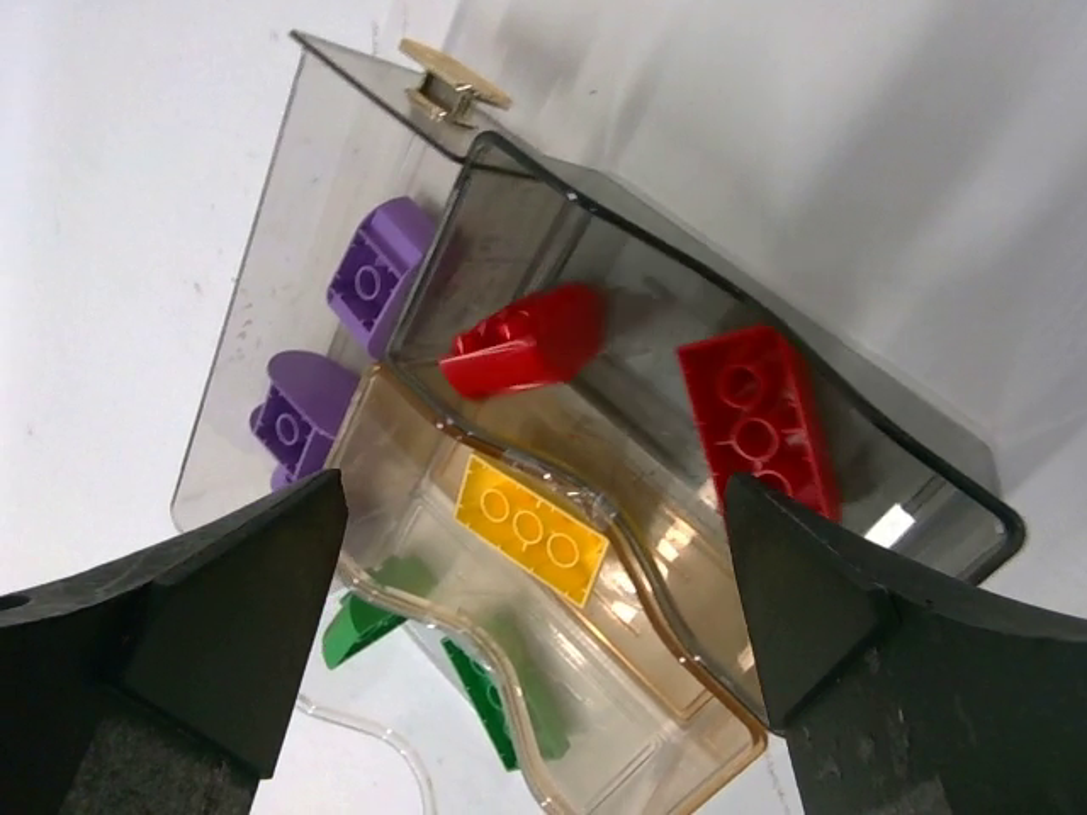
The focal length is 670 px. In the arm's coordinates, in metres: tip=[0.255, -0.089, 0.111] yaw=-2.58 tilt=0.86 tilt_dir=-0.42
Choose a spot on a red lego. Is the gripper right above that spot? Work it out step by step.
Red lego: pixel (749, 389)
Going straight down, the gripper lands at: (699, 414)
Gap right in the picture: about 0.025 m
Gap up in the picture: about 0.015 m
Picture right, in the arm's axes = (cos(yaw), sin(yaw)) = (cos(-2.58), sin(-2.58)) = (-0.846, -0.533)
Picture up, in the arm's axes = (-sin(yaw), cos(yaw)) = (0.533, -0.846)
Move = gap right * picture right + gap up * picture up = 0.025 * (-0.846, -0.533) + 0.015 * (0.533, -0.846) = (-0.013, -0.026) m
Goal = tip + move = (0.255, -0.089) + (-0.013, -0.026) = (0.242, -0.115) m
Length of the move = sqrt((-0.013)^2 + (-0.026)^2) = 0.029 m
Lined up (within 0.02 m)? 0.029 >= 0.02, so no
